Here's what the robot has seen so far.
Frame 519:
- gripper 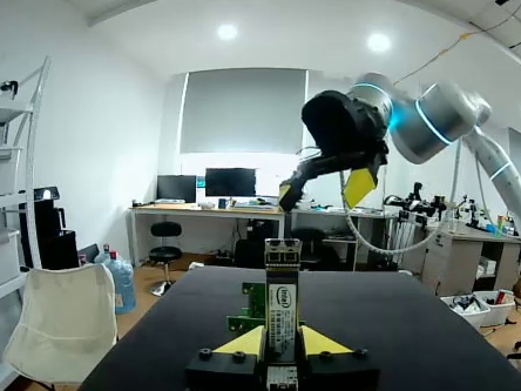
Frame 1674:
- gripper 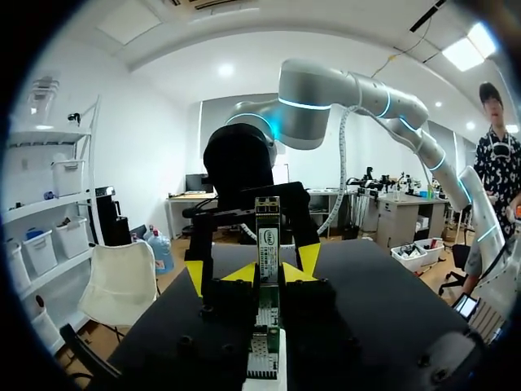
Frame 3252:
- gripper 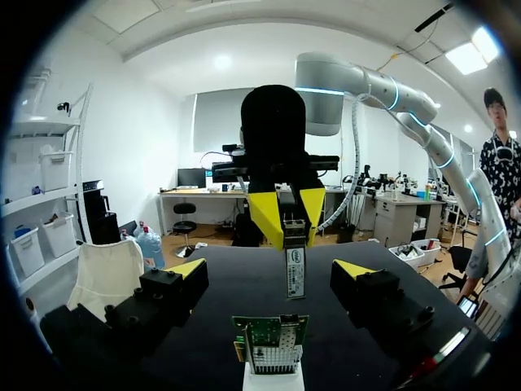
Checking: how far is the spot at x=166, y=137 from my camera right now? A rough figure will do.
2.4 meters

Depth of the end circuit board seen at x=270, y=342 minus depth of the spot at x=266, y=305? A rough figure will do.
-0.2 meters

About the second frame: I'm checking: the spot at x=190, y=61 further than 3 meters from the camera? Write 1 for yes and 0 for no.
0

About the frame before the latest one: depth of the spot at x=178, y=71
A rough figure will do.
1.7 meters

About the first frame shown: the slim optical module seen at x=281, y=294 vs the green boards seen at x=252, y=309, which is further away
the green boards

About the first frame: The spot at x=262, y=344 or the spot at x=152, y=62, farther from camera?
the spot at x=152, y=62

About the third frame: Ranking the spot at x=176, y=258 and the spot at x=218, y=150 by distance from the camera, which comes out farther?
the spot at x=218, y=150

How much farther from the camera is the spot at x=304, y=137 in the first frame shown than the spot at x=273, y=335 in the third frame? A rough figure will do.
2.9 meters

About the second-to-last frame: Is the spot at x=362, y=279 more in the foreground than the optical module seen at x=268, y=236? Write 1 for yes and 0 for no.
0

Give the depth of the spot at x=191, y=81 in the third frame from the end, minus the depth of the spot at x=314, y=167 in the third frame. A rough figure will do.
3.0 meters

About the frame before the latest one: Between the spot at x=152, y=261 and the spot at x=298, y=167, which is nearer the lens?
the spot at x=152, y=261

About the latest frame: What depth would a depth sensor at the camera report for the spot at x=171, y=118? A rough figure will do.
2.5 meters

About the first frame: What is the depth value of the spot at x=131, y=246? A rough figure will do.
2.7 meters

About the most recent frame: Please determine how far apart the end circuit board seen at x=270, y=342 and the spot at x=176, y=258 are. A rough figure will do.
2.2 meters

